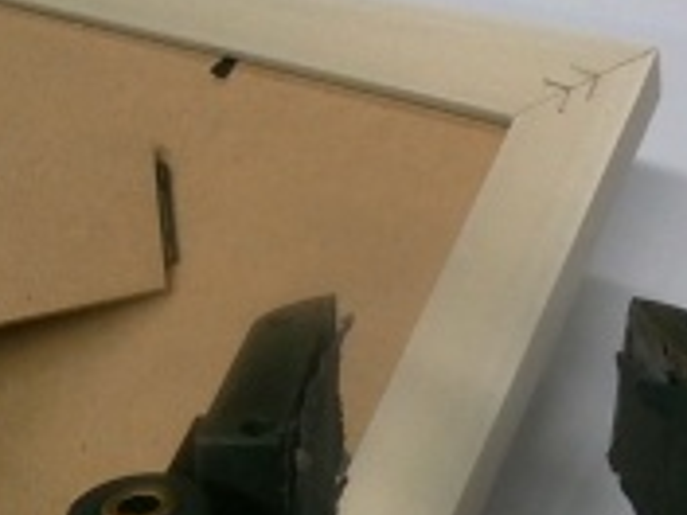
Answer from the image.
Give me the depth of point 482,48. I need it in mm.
185 mm
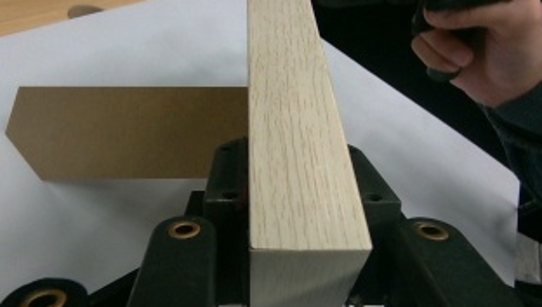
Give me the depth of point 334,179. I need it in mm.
74 mm
